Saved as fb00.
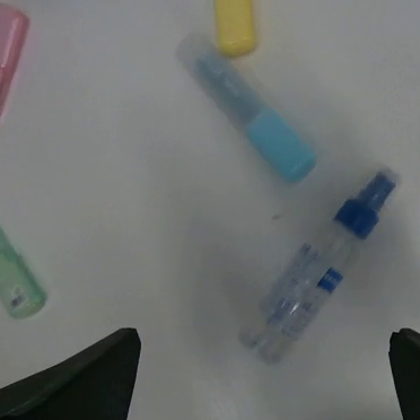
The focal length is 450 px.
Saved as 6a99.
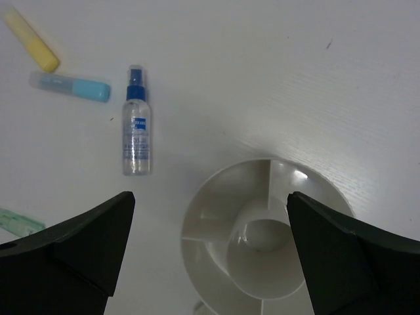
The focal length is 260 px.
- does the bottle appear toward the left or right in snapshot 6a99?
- Left
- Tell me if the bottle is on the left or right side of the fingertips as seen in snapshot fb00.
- Right
